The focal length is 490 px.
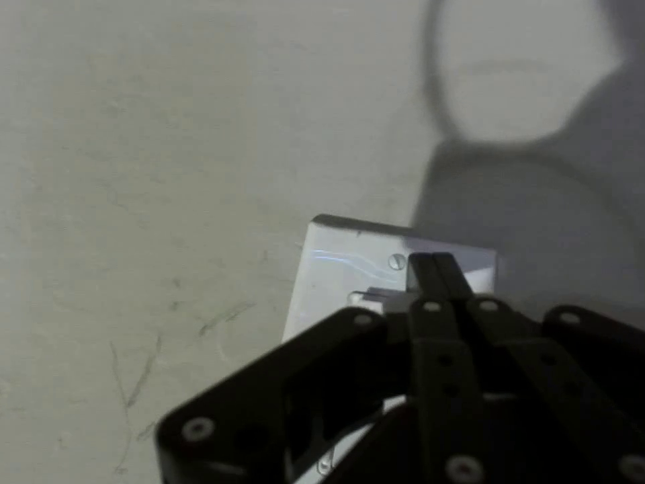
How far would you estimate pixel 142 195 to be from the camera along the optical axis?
0.752 ft

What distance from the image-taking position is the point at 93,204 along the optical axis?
230 mm

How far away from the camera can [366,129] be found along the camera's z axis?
0.766ft

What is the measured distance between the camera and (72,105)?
0.821ft

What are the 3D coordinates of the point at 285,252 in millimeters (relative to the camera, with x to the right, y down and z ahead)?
(-16, 5, 214)

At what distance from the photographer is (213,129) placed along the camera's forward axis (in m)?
0.239

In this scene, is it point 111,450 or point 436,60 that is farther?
point 436,60

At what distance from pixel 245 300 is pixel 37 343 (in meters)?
0.086

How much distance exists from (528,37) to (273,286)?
0.179 metres

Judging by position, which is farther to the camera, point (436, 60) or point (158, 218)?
point (436, 60)

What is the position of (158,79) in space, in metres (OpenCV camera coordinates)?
(-0.082, -0.081, 0.252)

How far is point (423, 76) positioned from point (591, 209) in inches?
3.97

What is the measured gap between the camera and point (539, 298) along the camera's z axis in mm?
199

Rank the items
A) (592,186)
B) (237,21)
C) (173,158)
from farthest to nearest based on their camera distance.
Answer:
(237,21) > (173,158) > (592,186)

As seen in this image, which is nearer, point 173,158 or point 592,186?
point 592,186

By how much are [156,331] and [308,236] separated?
7.4 centimetres

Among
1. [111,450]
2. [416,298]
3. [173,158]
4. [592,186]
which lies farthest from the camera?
[173,158]

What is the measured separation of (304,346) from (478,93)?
6.98 inches

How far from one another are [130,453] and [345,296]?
0.330 ft

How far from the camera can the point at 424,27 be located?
25.3 centimetres

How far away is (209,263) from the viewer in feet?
0.705

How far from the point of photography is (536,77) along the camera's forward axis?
0.238m

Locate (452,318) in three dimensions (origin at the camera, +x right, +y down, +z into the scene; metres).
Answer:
(0.032, 0.019, 0.121)
